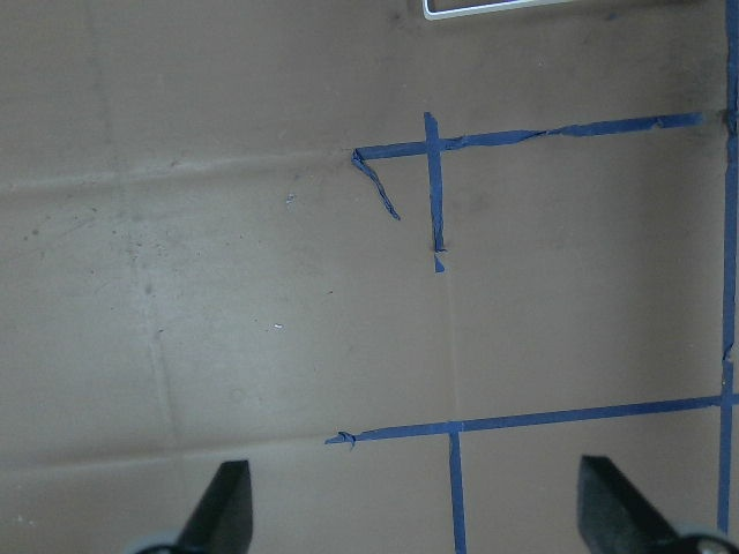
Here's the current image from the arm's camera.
From where this photo was taken, how far away is the point at [97, 427]?
18.6 inches
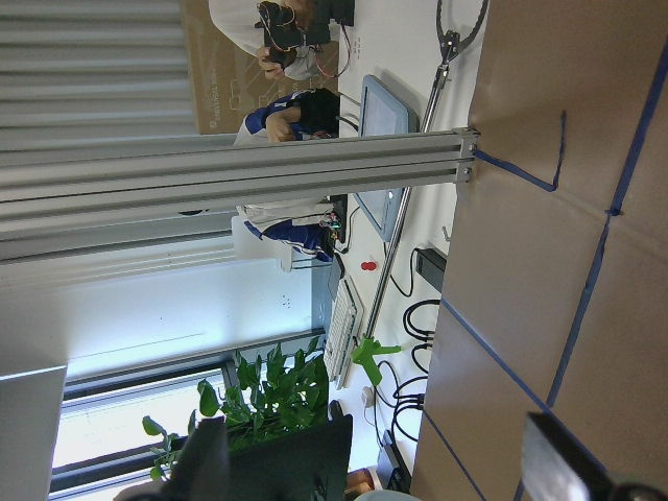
From where this photo was taken, how far away is the point at [400, 219]?
35.1 inches
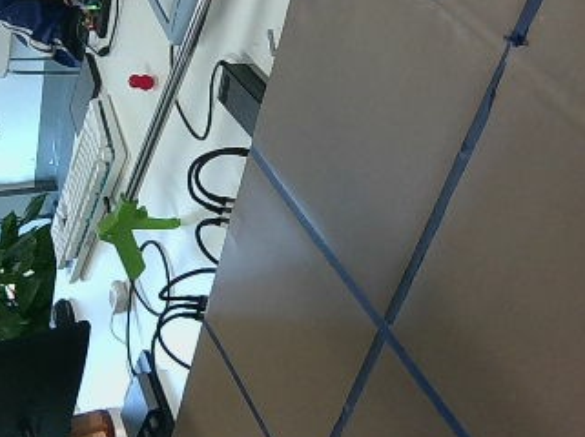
From where this photo was taken, how far away is the point at [516, 44]?
20.4 inches
